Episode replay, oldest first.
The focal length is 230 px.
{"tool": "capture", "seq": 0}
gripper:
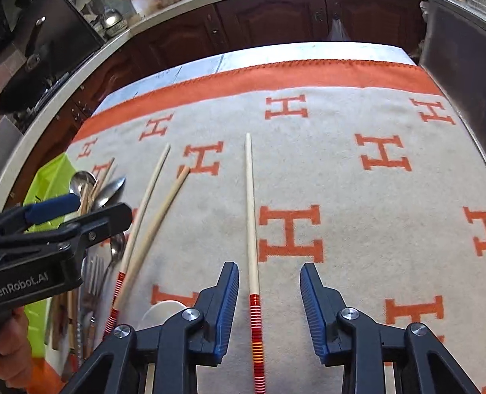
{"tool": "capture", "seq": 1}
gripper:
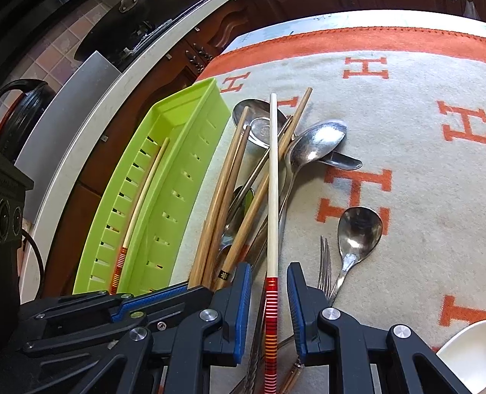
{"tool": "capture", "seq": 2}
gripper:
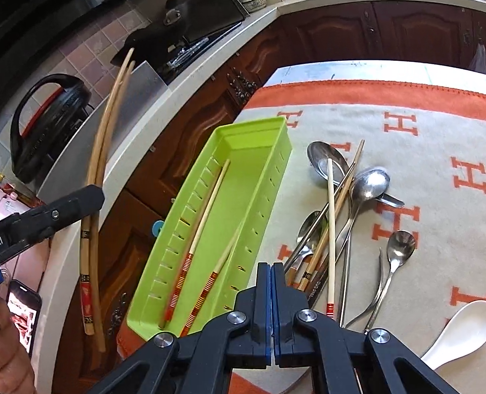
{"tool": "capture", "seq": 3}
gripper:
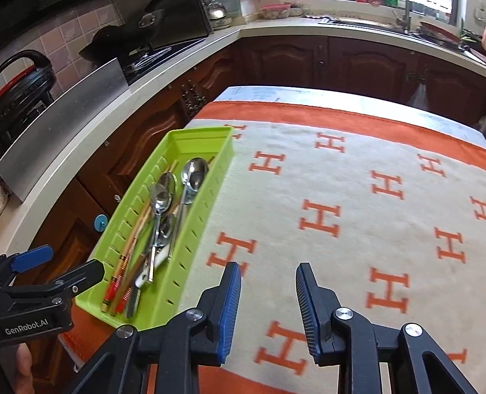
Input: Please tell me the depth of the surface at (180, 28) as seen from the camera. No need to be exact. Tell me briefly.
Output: 760 millimetres.
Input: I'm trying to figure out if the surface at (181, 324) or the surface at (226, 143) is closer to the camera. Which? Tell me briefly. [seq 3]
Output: It looks like the surface at (181, 324) is nearer.
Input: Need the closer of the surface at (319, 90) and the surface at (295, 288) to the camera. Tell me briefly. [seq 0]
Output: That would be the surface at (295, 288).
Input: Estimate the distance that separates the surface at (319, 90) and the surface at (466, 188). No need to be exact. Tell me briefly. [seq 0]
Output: roughly 194 millimetres
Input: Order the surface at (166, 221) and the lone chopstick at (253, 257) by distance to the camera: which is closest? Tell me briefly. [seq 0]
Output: The lone chopstick at (253, 257) sits closer.
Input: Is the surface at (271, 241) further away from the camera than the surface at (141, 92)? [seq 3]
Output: No
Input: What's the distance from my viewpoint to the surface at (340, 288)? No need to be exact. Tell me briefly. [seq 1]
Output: Estimated at 114 millimetres.
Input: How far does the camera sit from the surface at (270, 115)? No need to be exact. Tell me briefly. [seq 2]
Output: The camera is 382 millimetres from the surface at (270, 115).
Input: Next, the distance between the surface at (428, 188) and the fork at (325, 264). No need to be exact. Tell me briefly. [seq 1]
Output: Best guess: 81 millimetres.
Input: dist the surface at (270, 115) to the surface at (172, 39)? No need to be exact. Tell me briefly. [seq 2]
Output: Best guess: 505 millimetres.
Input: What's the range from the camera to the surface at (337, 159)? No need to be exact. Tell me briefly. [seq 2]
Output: The surface at (337, 159) sits about 245 millimetres away.
